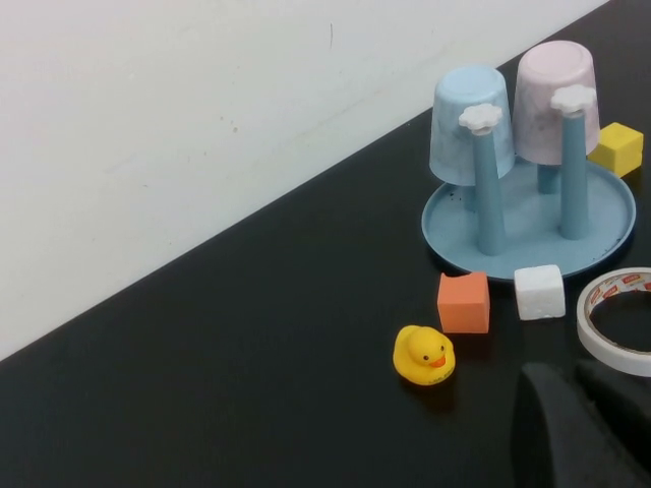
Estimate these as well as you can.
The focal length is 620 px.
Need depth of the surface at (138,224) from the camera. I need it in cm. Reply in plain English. The distance between the lens and the surface at (138,224) is 68.9 cm.
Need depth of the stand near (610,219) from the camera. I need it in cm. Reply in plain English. The distance between the lens and the stand near (610,219) is 60.3 cm.
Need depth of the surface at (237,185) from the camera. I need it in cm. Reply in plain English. The distance between the lens and the surface at (237,185) is 74.4 cm.
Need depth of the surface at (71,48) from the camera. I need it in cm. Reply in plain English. The distance between the lens and the surface at (71,48) is 57.0 cm.
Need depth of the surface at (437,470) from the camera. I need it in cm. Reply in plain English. The distance between the lens and the surface at (437,470) is 44.6 cm.
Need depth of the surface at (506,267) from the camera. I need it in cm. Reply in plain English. The distance between the lens and the surface at (506,267) is 58.3 cm.
